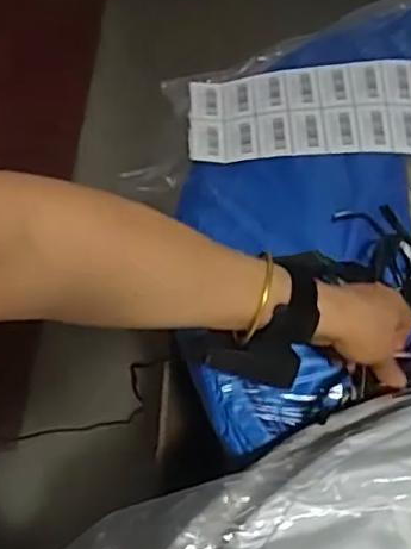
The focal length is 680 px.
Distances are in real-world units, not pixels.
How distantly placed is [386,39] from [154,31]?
45.43 inches

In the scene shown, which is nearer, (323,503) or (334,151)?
(323,503)

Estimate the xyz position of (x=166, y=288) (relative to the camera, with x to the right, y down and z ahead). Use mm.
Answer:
(-21, 8, 384)

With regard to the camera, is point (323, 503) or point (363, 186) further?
point (363, 186)

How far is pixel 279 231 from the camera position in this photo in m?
0.620

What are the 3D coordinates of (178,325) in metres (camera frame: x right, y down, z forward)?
(-0.016, 0.031, 0.419)

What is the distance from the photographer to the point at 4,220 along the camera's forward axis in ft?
1.076

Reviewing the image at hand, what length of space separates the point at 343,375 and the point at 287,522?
0.155 m

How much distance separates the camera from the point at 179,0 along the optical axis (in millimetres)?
1714

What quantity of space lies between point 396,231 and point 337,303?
0.557ft

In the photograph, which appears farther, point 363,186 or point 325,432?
point 363,186

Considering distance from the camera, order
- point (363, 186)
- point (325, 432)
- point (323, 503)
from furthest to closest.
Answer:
point (363, 186), point (325, 432), point (323, 503)

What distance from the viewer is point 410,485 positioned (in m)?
0.444

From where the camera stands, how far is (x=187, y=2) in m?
1.703

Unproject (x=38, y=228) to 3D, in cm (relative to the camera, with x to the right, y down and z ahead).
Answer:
(-7.9, -2.2, 34.0)

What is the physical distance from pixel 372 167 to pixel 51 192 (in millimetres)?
364

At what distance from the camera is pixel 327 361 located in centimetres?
57.6

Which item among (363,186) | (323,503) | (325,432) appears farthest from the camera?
(363,186)

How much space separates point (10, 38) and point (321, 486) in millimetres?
1696

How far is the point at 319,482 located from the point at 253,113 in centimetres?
35.9

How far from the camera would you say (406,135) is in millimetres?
637

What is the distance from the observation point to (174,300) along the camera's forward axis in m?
0.393

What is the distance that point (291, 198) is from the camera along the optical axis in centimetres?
61.9
